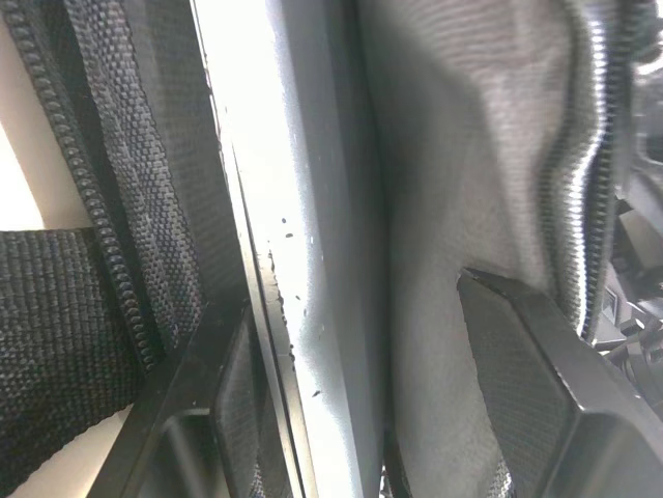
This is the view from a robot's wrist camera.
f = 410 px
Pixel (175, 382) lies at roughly 6.5 cm from the camera.
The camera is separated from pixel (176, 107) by 7.5 cm.
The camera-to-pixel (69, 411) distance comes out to 7.6 cm.
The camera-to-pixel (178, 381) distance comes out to 6.6 cm.
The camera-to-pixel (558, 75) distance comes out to 6.4 cm.
